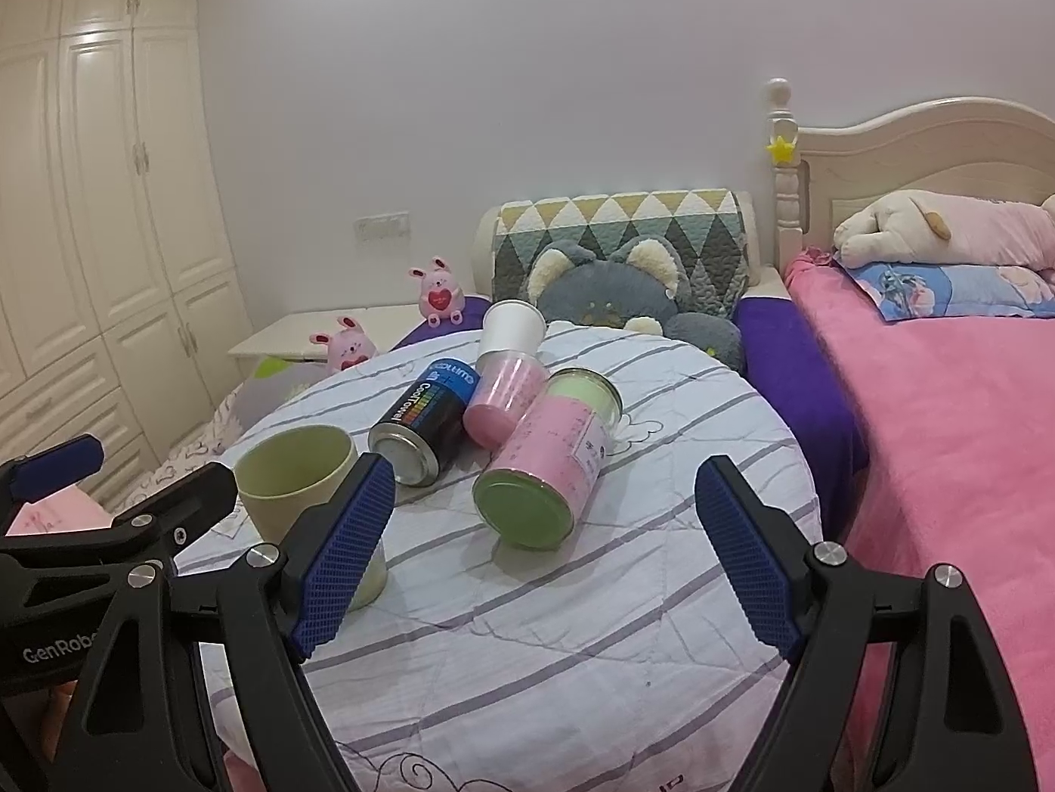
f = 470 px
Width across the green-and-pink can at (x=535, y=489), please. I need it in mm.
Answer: 59 millimetres.
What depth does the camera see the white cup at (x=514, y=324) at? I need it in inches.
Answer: 19.0 inches.
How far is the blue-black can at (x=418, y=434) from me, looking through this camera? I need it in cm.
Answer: 32.5 centimetres.
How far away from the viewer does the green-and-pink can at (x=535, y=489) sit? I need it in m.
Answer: 0.248 metres.
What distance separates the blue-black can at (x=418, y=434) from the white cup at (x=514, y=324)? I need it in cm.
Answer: 18.8 centimetres.
